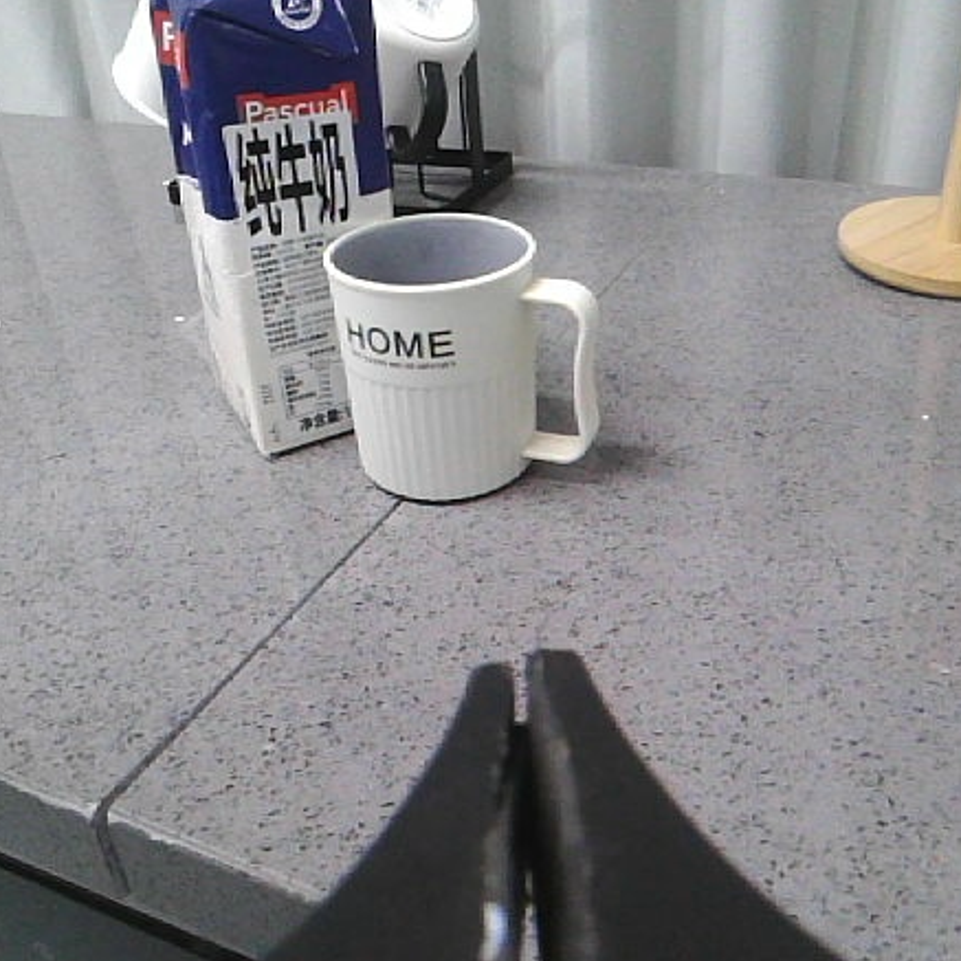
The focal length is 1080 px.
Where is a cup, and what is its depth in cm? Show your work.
Pixel: (443, 355)
Opposite edges: (447, 214), (497, 489)
Apparent span = sqrt((497 - 447)^2 + (489 - 214)^2) = 280 px
Actual span: about 11.5 cm
Distance from the camera = focal length * actual span / apparent span = 1080 * 11.5 / 280 = 44.4 cm
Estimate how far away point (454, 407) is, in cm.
41.7
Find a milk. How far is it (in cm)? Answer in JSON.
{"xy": [278, 185], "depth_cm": 41.9}
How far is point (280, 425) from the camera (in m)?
0.47
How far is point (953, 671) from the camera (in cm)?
34.7
